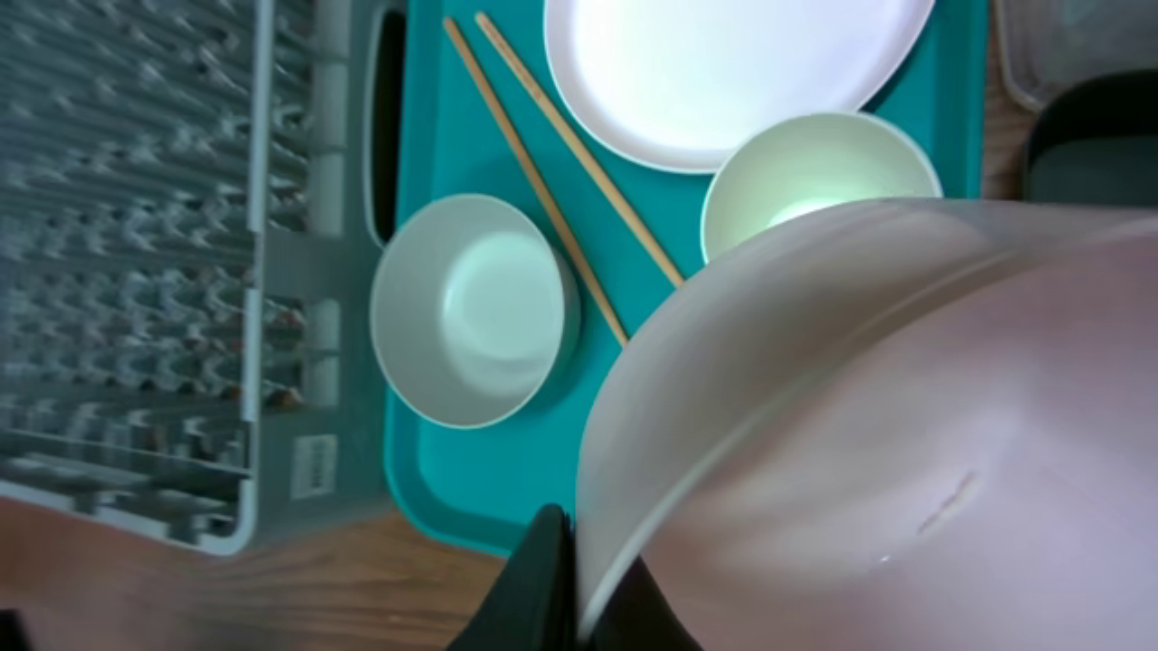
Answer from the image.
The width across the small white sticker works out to 1 inch.
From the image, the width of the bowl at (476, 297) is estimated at 5 inches.
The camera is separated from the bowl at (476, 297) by 14 inches.
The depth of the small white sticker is 12 inches.
